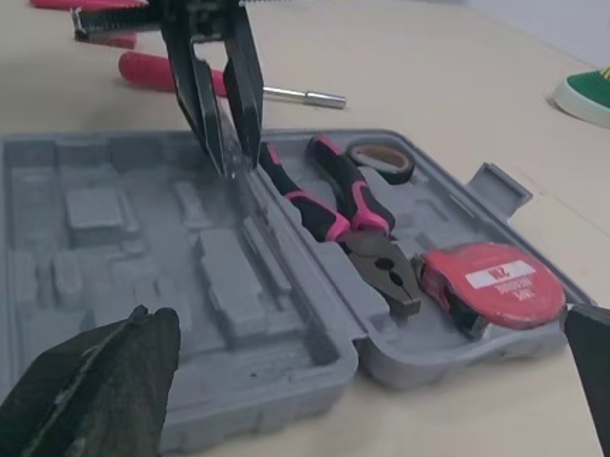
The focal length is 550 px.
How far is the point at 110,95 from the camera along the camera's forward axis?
0.409 metres

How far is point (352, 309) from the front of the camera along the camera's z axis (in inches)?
9.03

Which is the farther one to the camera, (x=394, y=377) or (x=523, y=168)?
(x=523, y=168)

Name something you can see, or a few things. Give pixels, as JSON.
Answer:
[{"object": "pink screwdriver", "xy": [167, 75]}]

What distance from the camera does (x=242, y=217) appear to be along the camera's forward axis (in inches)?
10.93

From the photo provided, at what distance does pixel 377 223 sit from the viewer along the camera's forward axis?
283mm

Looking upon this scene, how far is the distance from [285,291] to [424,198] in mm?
133

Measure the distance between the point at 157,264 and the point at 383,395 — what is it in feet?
0.358

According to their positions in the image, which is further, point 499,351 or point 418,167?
point 418,167

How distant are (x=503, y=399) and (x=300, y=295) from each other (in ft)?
0.311

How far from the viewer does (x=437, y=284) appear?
25.3 centimetres

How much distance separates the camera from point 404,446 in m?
0.198

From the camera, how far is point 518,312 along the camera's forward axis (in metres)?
0.231

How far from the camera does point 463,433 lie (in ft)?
0.676

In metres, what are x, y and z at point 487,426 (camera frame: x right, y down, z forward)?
(0.072, 0.078, 0.210)

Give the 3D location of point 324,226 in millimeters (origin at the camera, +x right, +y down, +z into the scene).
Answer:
(10, -1, 270)

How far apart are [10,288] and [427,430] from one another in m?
0.167

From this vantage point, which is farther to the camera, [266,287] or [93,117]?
[93,117]
